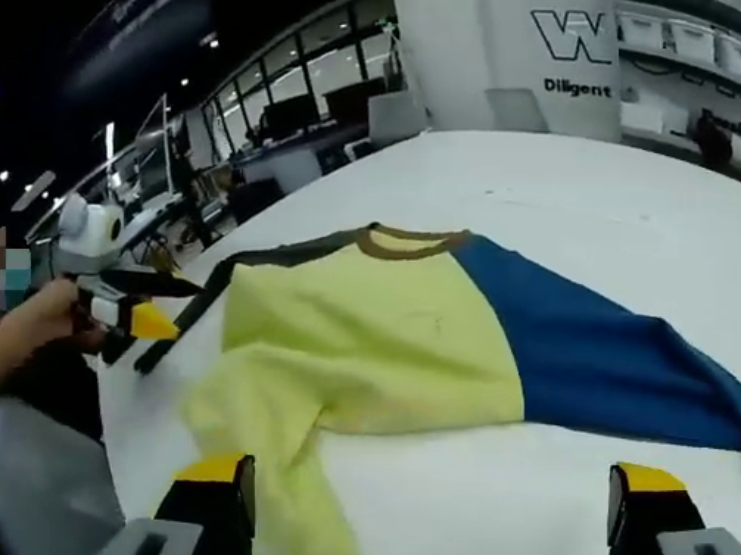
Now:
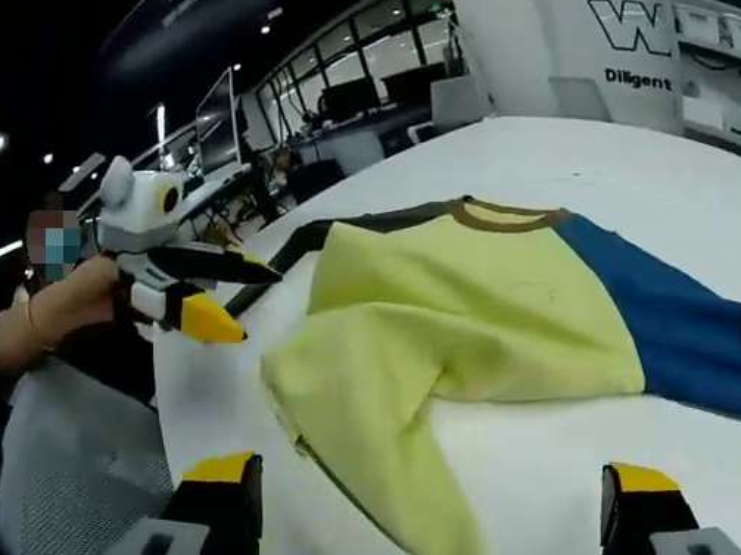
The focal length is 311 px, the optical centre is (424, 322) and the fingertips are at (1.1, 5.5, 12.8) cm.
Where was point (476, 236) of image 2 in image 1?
[376, 265]
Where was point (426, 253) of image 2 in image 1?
[319, 291]
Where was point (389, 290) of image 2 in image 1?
[283, 329]
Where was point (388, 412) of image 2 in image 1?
[274, 448]
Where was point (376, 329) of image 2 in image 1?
[262, 371]
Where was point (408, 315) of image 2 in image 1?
[288, 360]
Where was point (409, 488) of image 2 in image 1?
[294, 517]
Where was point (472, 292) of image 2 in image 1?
[361, 327]
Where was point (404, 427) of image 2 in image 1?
[289, 461]
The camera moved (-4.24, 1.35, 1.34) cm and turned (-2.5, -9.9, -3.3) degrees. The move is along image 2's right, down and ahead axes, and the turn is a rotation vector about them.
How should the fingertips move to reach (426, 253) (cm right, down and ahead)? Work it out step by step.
Match in image 1: (319, 291)
Lens distortion: too large to triangulate
Estimated depth ≈ 22.8 cm
Right of the camera ≈ 0.2 cm
Down from the camera ≈ -5.2 cm
From the fingertips = (right, down, depth) − fingertips = (0.2, -5.2, 22.8) − (1.1, 5.5, 12.8) = (-0.9, -10.7, 10.0) cm
Between the fingers? no
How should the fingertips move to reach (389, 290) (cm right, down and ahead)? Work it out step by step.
Match in image 1: (283, 329)
Lens distortion: too large to triangulate
Estimated depth ≈ 22.5 cm
Right of the camera = (x − centre x) × depth / focal length = (389 − 424) × 22.5 / 311 = -2.5 cm
Down from the camera = (y − centre y) × depth / focal length = (290 − 322) × 22.5 / 311 = -2.3 cm
From the fingertips = (right, down, depth) − fingertips = (-2.5, -2.3, 22.5) − (1.1, 5.5, 12.8) = (-3.6, -7.8, 9.7) cm
Between the fingers? no
